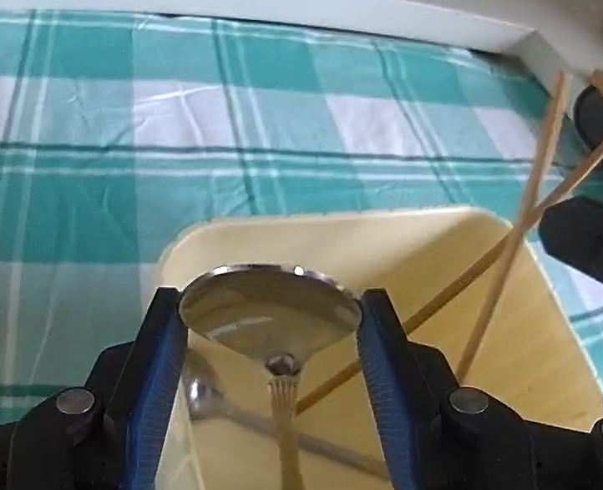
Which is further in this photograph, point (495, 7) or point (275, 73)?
point (495, 7)

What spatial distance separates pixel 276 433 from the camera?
0.850 feet

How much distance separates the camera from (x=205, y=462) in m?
0.241

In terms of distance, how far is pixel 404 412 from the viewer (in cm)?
8.2

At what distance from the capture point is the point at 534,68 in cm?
60.3

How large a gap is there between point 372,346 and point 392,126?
37.8cm

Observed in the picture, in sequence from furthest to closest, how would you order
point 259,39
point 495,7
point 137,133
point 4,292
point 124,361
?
point 495,7 → point 259,39 → point 137,133 → point 4,292 → point 124,361

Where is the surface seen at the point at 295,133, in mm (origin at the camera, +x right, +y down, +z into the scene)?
(-5, -89, 409)

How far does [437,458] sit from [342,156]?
352mm

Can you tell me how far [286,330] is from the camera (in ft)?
0.372

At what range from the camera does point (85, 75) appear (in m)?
0.374

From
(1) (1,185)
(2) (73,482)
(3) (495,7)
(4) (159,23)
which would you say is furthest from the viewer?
(3) (495,7)

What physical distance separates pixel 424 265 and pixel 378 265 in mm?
22

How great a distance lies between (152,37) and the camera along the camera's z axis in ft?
1.386

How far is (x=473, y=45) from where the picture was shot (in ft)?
1.933

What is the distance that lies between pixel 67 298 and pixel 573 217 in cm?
25.3

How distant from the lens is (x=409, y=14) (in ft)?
1.724

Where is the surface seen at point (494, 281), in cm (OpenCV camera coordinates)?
(8.4, 1.8, 21.5)

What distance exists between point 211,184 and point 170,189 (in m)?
0.029

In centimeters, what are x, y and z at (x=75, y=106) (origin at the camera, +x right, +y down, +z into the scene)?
(-17.1, -10.2, 35.3)

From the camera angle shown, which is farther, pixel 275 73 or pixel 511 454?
pixel 275 73

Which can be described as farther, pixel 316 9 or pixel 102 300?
pixel 316 9

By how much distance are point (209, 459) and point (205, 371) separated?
48 millimetres
